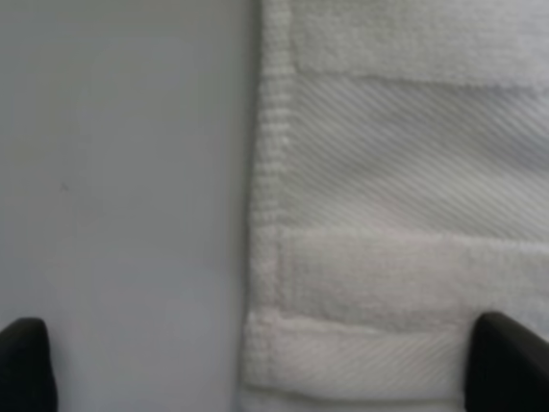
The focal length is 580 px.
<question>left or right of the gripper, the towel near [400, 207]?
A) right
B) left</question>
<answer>A</answer>
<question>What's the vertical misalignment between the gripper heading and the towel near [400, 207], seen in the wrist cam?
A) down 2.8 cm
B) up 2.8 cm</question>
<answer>B</answer>
